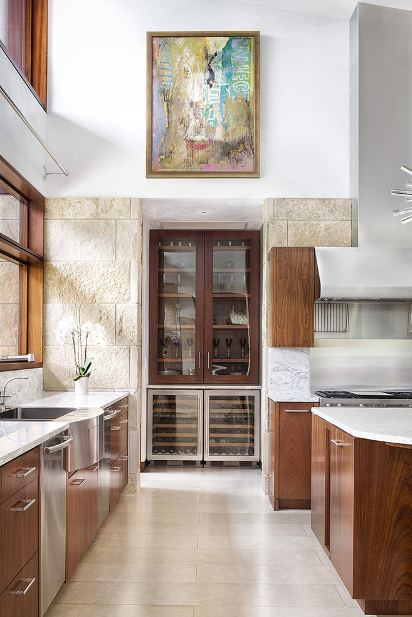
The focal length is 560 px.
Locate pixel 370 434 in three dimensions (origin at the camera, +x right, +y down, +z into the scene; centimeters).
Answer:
(71, 54, 238)

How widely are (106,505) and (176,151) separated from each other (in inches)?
113

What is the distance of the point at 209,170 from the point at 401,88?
1703 millimetres

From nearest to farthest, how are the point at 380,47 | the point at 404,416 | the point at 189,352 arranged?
1. the point at 404,416
2. the point at 380,47
3. the point at 189,352

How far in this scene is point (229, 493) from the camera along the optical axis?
4.70m

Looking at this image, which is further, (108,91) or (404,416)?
(108,91)

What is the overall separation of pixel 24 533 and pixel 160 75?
385 centimetres

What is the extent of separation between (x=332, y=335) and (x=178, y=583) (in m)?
2.43

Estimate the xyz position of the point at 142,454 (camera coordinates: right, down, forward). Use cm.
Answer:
(-63, 144, 550)

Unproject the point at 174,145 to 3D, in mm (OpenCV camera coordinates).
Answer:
(-271, -1379, 4710)

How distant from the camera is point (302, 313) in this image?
439 centimetres

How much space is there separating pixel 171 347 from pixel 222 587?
3.09 m

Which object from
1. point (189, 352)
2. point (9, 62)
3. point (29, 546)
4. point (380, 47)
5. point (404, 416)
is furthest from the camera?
point (189, 352)

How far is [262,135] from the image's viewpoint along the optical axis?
4.73 metres

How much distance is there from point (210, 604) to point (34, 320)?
9.05 feet

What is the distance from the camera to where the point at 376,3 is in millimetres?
4519

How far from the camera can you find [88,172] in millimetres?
4734

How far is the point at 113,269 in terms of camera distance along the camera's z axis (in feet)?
15.4

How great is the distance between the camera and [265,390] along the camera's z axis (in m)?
4.80

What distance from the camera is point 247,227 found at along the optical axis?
5743mm

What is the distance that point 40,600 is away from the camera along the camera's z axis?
2.33 meters

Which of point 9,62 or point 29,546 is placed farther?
point 9,62
